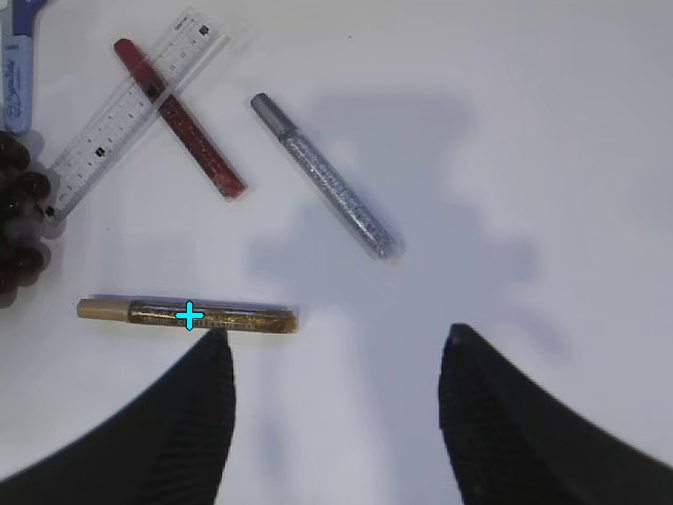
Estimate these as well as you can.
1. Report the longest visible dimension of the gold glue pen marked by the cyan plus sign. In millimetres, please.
It's about 131 millimeters long.
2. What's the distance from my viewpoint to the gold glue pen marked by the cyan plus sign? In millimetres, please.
I'd estimate 300 millimeters.
